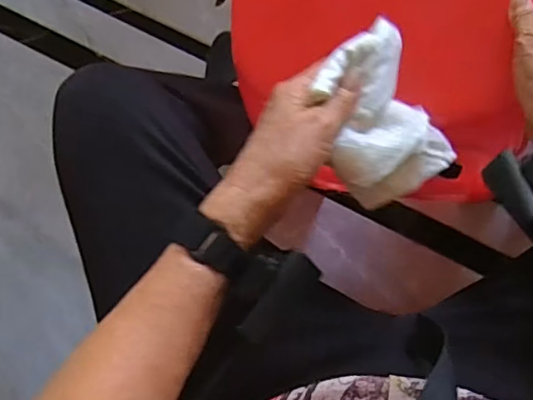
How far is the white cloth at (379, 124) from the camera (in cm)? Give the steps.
Edge pixels: (340, 45), (409, 194)
Real size ≈ 12.9 cm
Size in the image = sqrt((409 - 340)^2 + (194 - 45)^2) = 164 px
Focal length ≈ 560 px
Distance = focal length * real size / size in the image = 560 * 12.9 / 164 = 44.0 cm
